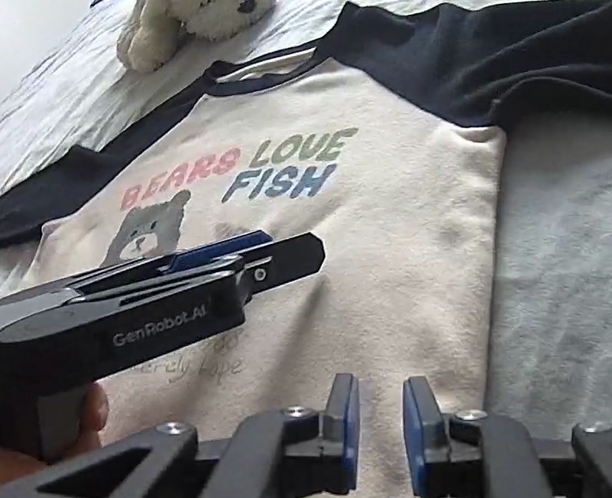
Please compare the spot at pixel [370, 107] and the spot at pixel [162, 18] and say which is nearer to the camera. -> The spot at pixel [370, 107].
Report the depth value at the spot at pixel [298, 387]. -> 22.6 centimeters.
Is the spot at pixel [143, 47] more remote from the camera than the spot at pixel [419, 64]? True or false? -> True.
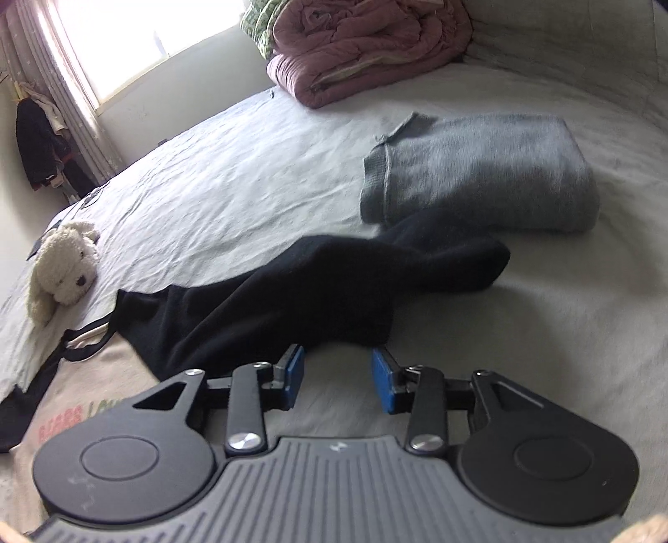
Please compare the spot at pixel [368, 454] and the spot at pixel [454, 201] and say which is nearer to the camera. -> The spot at pixel [368, 454].
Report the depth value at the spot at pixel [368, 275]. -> 17.8 centimeters.
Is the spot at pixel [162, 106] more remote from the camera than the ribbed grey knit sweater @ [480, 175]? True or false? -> True.
